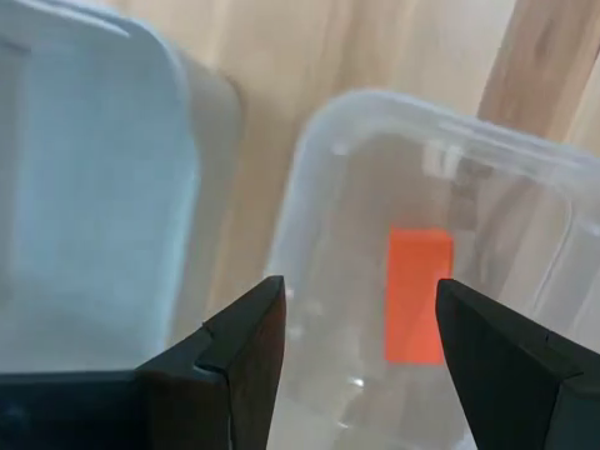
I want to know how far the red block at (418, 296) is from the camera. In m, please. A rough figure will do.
0.18 m.
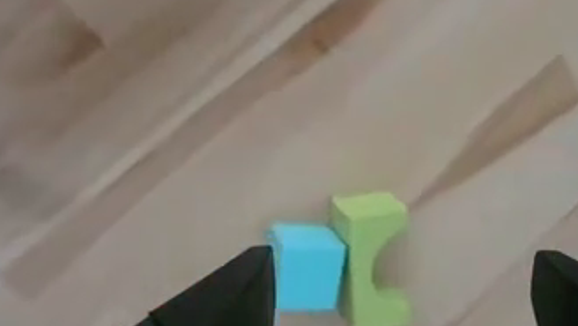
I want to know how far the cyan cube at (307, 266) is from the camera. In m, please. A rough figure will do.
0.25 m.
